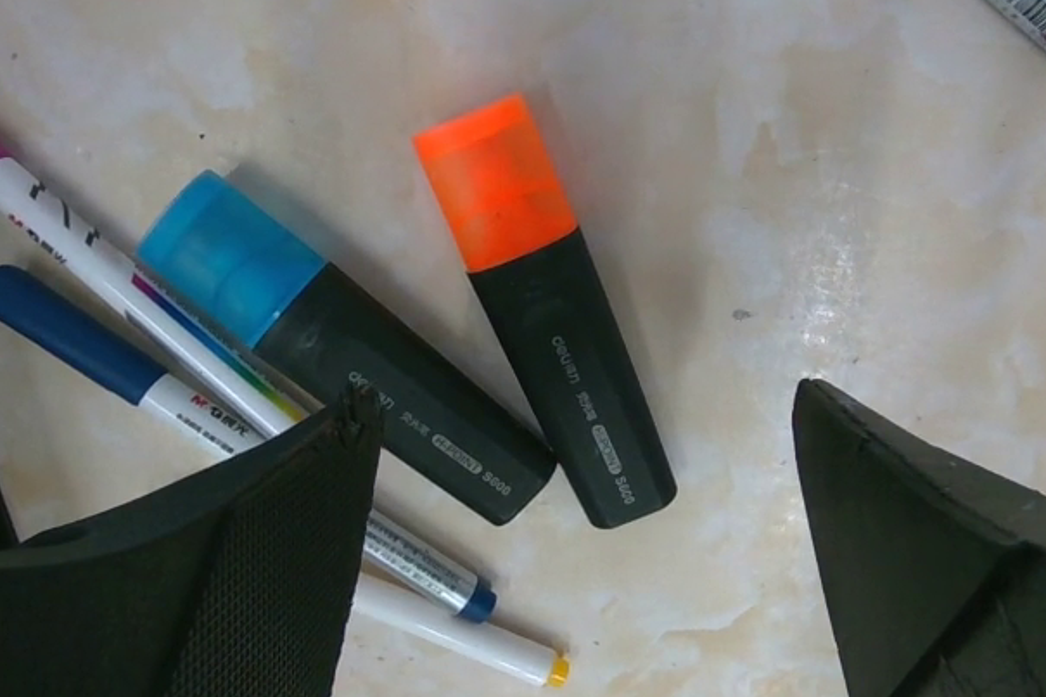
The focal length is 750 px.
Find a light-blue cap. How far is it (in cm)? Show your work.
Pixel: (229, 253)
Endpoints: (166, 209), (286, 305)
Size in pixels = √((286 - 166)² + (305 - 209)²) = 154 px
Physical size ≈ 3.2 cm
Distance = focal length · physical size / size in pixels = 750 · 3.2 / 154 = 15.6 cm
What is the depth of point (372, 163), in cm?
17.3
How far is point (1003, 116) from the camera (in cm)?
17.8
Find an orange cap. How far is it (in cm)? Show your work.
Pixel: (498, 185)
Endpoints: (467, 115), (524, 254)
Size in pixels = √((524 - 467)² + (254 - 115)²) = 150 px
Physical size ≈ 3.2 cm
Distance = focal length · physical size / size in pixels = 750 · 3.2 / 150 = 16.0 cm
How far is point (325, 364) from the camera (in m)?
0.167
